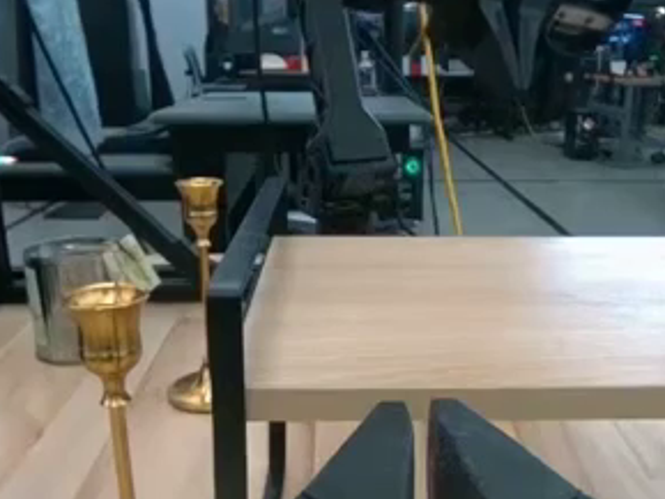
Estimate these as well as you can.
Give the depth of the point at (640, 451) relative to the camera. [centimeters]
47.1
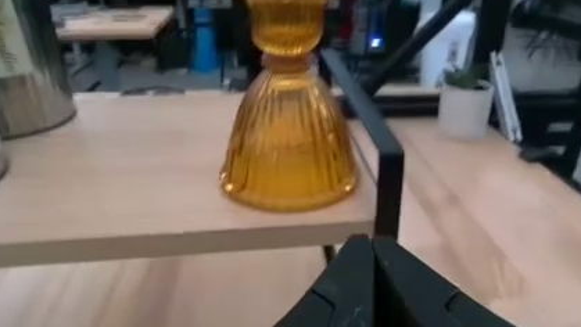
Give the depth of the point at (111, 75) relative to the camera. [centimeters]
269.2
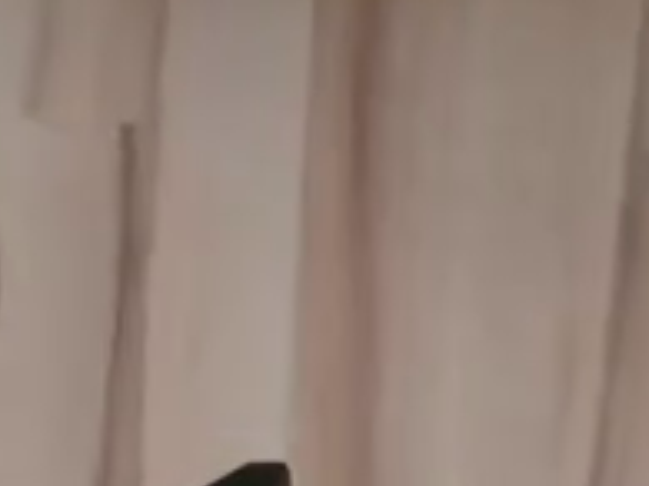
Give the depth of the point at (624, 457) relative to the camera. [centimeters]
31.5
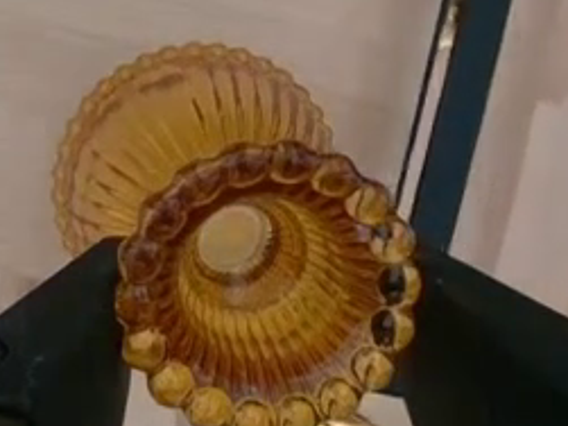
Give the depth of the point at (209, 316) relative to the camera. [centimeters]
10.4
